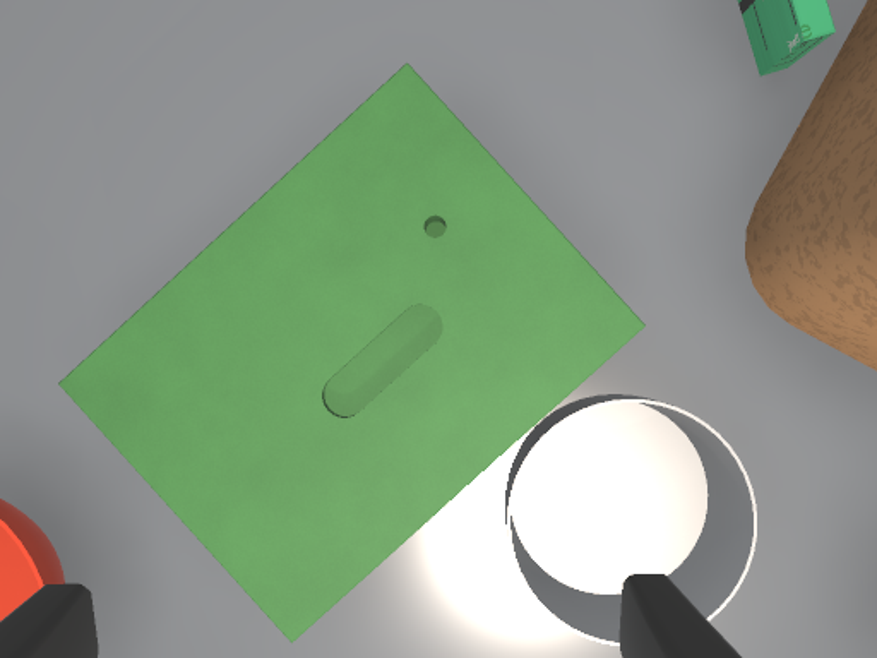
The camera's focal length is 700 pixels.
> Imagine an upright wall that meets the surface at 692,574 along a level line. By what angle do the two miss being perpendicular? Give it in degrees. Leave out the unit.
83
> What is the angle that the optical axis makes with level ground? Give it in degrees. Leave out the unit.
88
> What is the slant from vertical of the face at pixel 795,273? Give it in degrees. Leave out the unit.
0
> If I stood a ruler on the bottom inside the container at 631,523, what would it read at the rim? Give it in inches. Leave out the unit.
1.5
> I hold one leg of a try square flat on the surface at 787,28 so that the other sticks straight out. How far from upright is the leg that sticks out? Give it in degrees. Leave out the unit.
90
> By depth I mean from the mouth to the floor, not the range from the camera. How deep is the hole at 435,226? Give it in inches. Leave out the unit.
0.6
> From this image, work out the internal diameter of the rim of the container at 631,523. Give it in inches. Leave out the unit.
3.4
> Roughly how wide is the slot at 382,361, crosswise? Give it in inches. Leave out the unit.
0.6
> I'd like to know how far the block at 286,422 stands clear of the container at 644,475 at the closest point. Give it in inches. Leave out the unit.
0.3
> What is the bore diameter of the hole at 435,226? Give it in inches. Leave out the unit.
0.3
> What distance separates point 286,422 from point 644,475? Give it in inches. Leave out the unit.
5.8
